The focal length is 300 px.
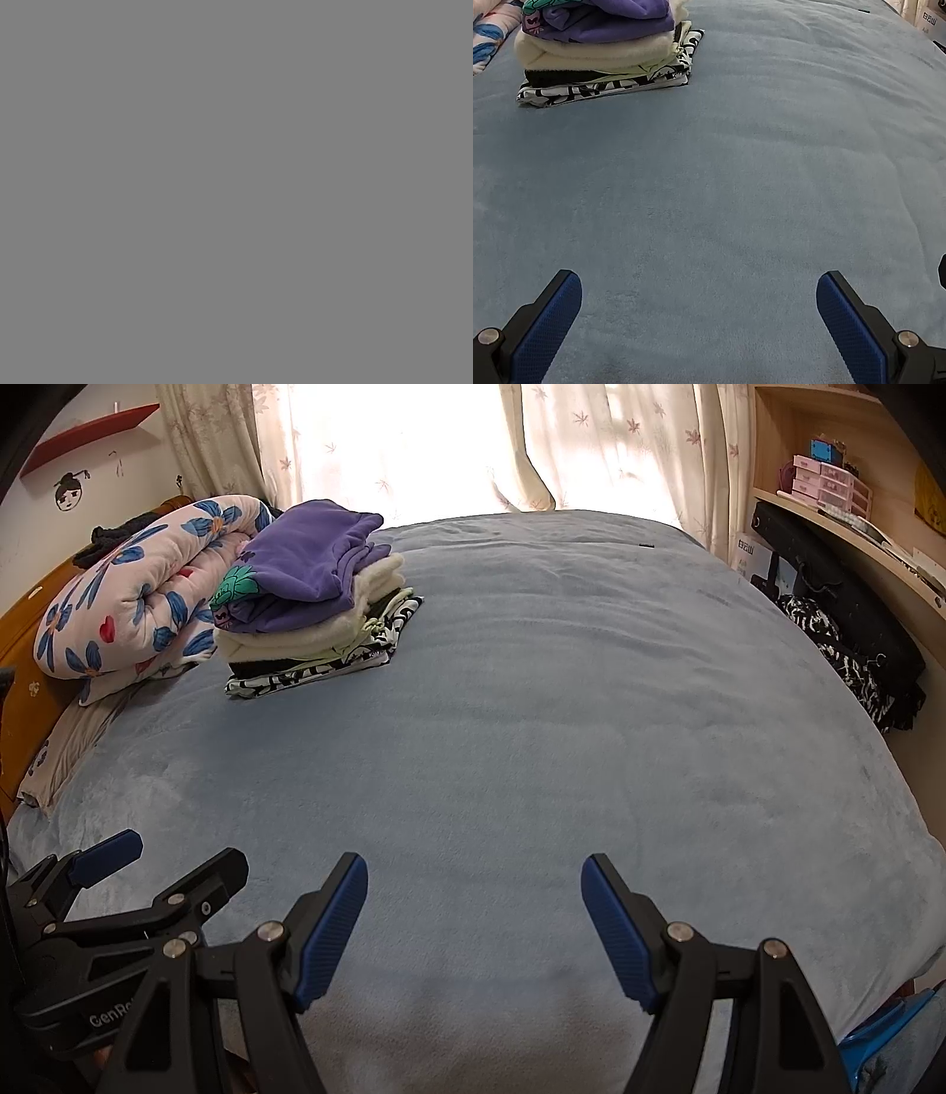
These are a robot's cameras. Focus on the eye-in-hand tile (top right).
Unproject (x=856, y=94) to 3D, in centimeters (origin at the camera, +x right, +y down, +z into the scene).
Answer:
(28.5, -18.7, 51.5)

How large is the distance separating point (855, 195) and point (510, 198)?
1.523ft

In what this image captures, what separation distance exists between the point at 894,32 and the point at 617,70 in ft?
2.891

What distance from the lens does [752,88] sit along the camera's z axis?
500 millimetres

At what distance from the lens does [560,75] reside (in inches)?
17.32

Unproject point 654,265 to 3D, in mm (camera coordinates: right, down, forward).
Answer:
(-58, 76, 308)

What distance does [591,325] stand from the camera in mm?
257

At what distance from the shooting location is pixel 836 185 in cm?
39.0

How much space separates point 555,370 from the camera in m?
0.217

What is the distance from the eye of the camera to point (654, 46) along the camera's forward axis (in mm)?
420

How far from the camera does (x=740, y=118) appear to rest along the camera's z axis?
450mm

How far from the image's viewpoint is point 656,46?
420 mm

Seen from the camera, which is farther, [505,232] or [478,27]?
[478,27]

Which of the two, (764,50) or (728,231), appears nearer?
(728,231)

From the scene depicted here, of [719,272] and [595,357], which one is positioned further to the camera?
[719,272]

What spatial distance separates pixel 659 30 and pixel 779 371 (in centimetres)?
46.1

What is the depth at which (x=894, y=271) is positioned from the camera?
31.0cm

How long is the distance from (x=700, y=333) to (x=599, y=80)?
416mm

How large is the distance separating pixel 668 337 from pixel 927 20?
168.2cm

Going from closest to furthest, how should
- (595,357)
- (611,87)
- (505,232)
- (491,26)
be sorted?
1. (595,357)
2. (505,232)
3. (611,87)
4. (491,26)

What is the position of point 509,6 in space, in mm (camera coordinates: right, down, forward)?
(-604, -569, 644)

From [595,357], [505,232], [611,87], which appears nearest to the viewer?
[595,357]

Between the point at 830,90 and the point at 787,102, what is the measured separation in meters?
0.109
